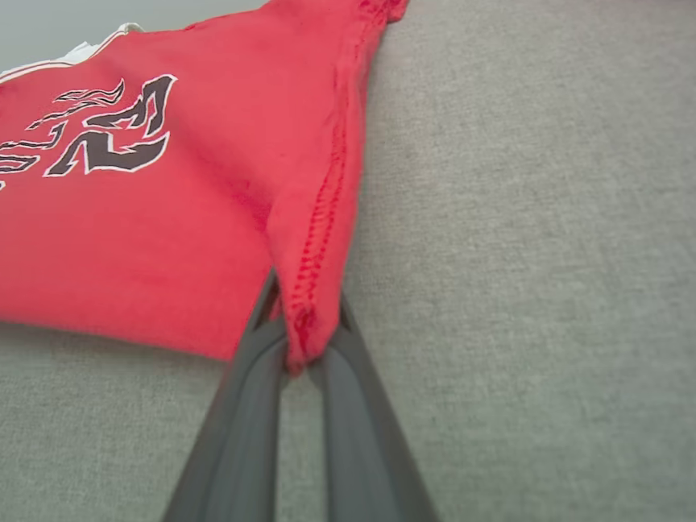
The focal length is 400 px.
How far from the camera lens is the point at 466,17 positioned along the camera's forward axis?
0.24 meters

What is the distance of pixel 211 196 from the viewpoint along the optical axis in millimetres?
174

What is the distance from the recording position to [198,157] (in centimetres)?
18.8

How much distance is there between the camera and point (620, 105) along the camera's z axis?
0.18 m

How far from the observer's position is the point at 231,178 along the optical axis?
0.17 metres

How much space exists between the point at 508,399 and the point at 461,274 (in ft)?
0.14

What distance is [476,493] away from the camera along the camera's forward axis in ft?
0.38

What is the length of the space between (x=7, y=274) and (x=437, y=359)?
0.620ft

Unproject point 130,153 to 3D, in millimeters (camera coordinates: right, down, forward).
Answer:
(-120, -59, 203)

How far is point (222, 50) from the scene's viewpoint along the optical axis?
243 millimetres

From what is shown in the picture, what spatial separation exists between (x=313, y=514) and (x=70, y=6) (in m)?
0.86

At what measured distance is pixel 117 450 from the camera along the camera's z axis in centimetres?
13.5

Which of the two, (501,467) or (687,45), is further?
(687,45)

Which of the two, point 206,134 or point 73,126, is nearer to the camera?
point 206,134

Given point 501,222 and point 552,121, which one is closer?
point 501,222

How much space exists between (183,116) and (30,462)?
169mm

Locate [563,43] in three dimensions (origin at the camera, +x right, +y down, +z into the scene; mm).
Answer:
(110, -112, 208)
